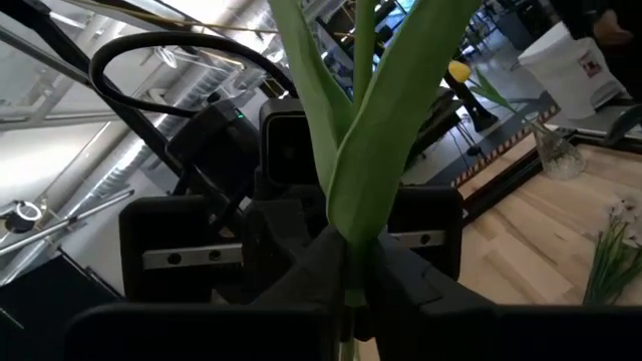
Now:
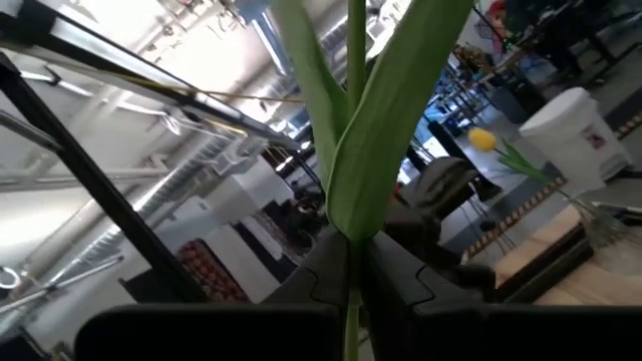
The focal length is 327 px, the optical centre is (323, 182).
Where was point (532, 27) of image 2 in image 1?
out of view
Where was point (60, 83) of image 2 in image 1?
[51, 15]
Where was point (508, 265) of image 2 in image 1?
[479, 180]
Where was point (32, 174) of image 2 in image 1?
[38, 112]
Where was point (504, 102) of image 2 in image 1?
[510, 27]
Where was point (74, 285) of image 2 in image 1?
[91, 217]
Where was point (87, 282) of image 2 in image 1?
[103, 214]
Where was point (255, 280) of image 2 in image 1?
hidden
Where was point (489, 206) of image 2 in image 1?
[483, 136]
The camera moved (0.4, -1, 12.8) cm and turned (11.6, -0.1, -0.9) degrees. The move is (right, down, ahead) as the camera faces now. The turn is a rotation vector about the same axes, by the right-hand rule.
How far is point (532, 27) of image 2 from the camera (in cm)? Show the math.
In image 1: out of view, so can't triangulate
Depth by eye: about 385.9 cm
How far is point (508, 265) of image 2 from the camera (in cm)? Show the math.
In image 1: (479, 180)
Lens distortion: small
Corrected for the turn = (479, 180) rotated by (-11.6, 0.1, 0.9) degrees = (482, 250)
Disparity in x = 482 - 508 = -26 px
Pixels from centre = 482 - 323 = 159 px
Depth = (focal length * move right - pixels from centre * move ahead) / disparity = (327 * 0.4 - 159 * 12.8) / (-26) = (130.8 - 2035.2) / (-26) = -1904.4 / (-26) = 73.2 cm
